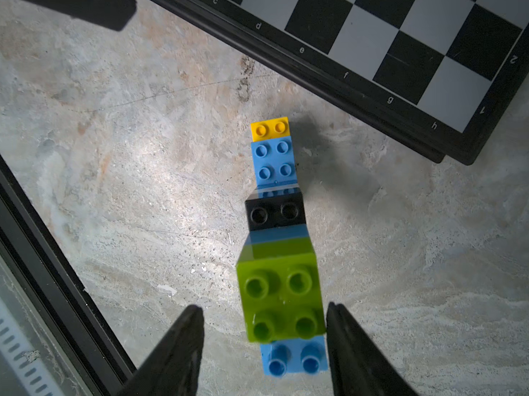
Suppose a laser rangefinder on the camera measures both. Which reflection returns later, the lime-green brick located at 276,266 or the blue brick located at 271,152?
The blue brick
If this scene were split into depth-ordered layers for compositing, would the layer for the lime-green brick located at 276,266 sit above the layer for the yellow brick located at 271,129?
Yes
